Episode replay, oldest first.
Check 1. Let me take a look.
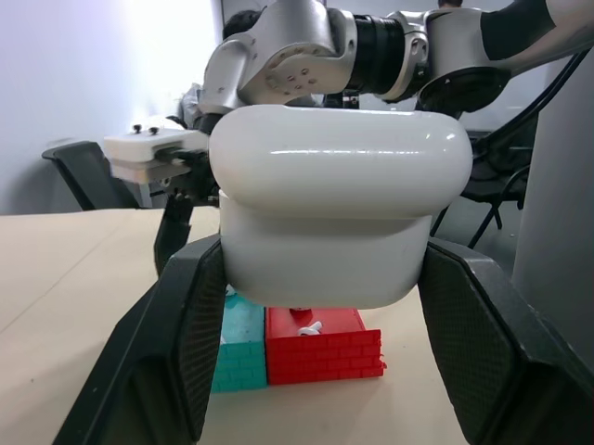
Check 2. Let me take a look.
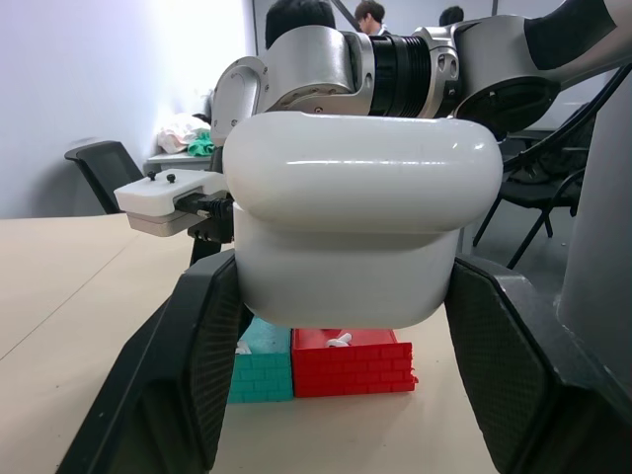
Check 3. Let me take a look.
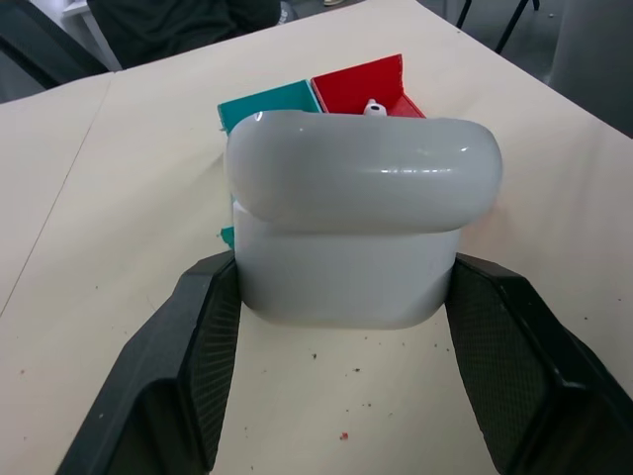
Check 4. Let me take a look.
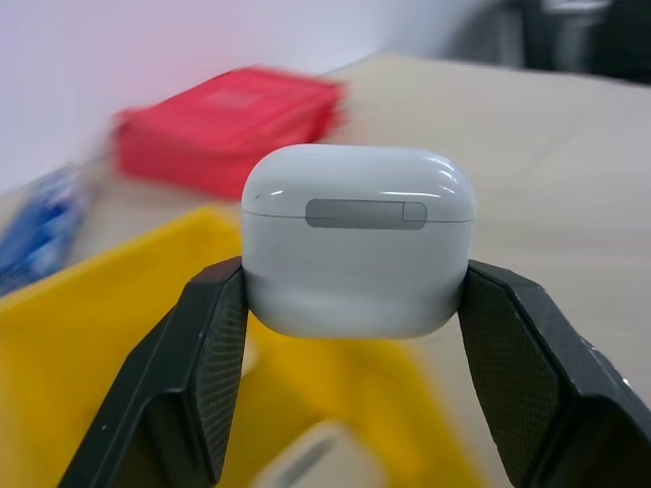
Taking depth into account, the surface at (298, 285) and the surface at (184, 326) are 2.8 centimetres apart.
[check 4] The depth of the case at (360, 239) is 8.4 centimetres.
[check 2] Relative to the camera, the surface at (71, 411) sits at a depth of 26.9 centimetres.
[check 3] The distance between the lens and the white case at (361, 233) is 8.1 centimetres.
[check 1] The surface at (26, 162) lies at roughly 92.3 centimetres from the camera.
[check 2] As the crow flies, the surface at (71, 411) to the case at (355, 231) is 28.8 centimetres.
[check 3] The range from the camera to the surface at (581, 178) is 26.4 centimetres.
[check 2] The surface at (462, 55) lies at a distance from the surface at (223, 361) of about 25.4 centimetres.
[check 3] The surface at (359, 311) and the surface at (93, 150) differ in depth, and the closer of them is the surface at (359, 311).
